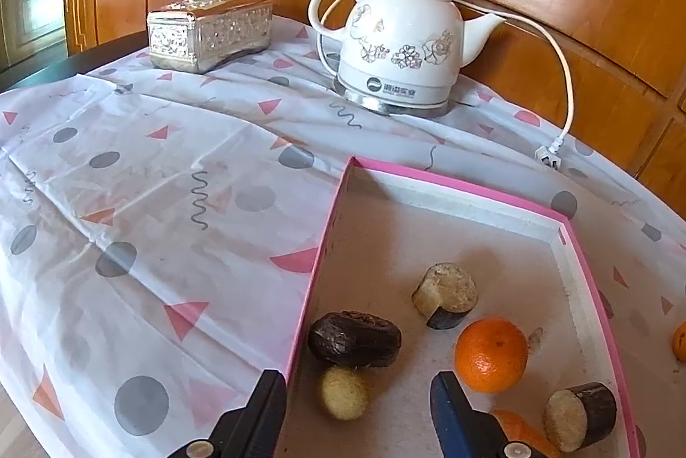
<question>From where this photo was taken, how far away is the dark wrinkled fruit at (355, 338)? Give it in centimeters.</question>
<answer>15.7 cm.</answer>
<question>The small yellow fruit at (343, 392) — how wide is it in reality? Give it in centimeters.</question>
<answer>2.2 cm.</answer>
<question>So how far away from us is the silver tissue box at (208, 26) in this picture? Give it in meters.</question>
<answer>0.376 m.</answer>
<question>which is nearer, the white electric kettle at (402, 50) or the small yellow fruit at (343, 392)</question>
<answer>The small yellow fruit.</answer>
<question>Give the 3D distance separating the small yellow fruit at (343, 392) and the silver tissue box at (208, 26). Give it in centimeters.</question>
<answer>48.7 cm.</answer>
